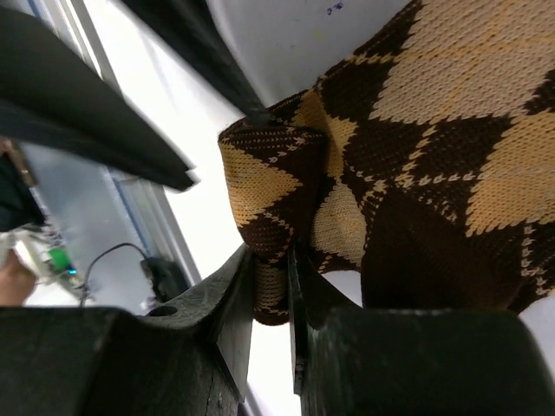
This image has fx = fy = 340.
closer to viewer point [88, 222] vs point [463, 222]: point [463, 222]
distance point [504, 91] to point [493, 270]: 0.05 metres
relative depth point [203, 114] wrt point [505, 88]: 0.10 metres
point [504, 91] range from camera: 0.08 metres
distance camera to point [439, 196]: 0.09 metres
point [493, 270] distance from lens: 0.10 metres
